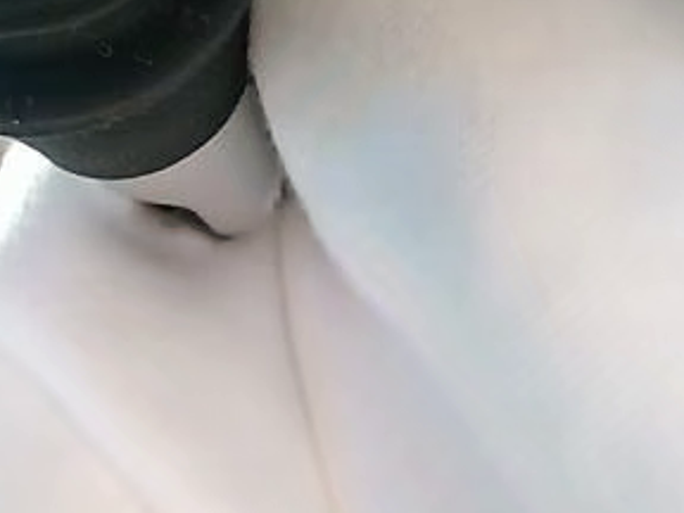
<question>Could you estimate how far the surface at 286,412 is from the camera? Tell me briefly.</question>
<answer>Close to 3.3 inches.</answer>
<question>Checking: how far is the surface at 642,450 from the surface at 134,464? Tell me briefly.</question>
<answer>roughly 2.0 inches</answer>
<question>Depth to the surface at 134,464, please. Answer in a sentence.</question>
<answer>It's roughly 3.2 inches from the lens.</answer>
<question>Guess how far the surface at 89,103 is from the lens. Tell me briefly.</question>
<answer>Roughly 2.5 inches.</answer>
<question>Say the depth of the surface at 630,345. Tell me briefly.</question>
<answer>2.8 inches or so.</answer>
